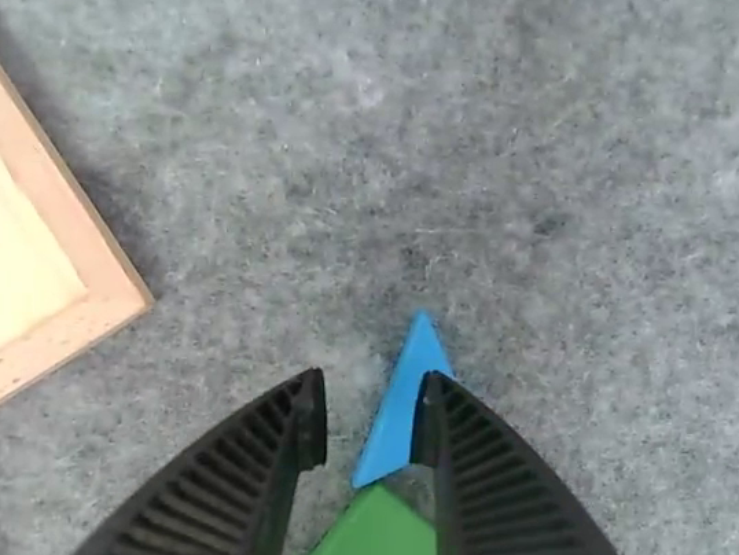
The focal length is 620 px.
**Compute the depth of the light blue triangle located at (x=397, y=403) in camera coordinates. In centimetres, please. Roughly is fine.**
Roughly 16 centimetres from the viewpoint.

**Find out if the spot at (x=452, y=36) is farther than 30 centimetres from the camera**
no

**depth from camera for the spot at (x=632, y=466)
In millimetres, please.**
173 millimetres from the camera.

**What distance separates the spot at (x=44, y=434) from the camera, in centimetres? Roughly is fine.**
Approximately 16 centimetres.

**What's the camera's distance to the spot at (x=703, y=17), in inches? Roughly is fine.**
The camera is 7 inches from the spot at (x=703, y=17).

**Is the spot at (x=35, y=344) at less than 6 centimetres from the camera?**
no

